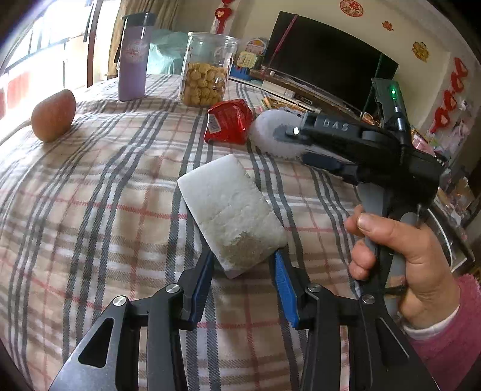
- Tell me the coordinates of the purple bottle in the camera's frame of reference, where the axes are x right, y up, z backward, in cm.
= (-21.0, 25.1, -25.0)
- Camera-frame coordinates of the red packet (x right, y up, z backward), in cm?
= (-1.5, 11.0, -21.4)
